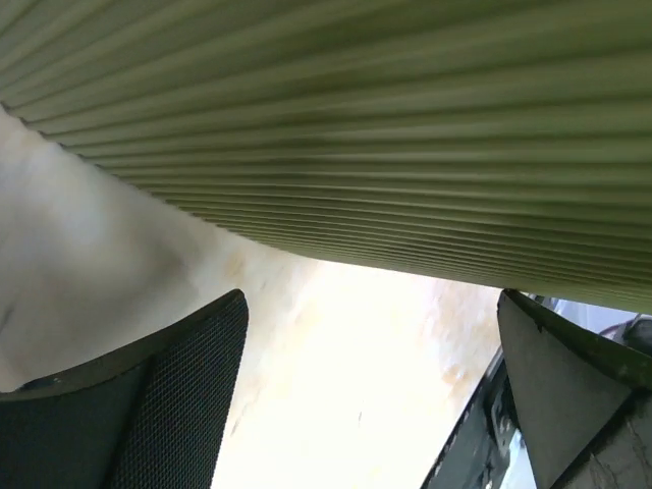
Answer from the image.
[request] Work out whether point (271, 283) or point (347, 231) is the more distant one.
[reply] Point (271, 283)
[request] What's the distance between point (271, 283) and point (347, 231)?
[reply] Approx. 7 centimetres
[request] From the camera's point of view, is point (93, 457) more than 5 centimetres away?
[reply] Yep
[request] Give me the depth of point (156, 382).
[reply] Approx. 9 centimetres
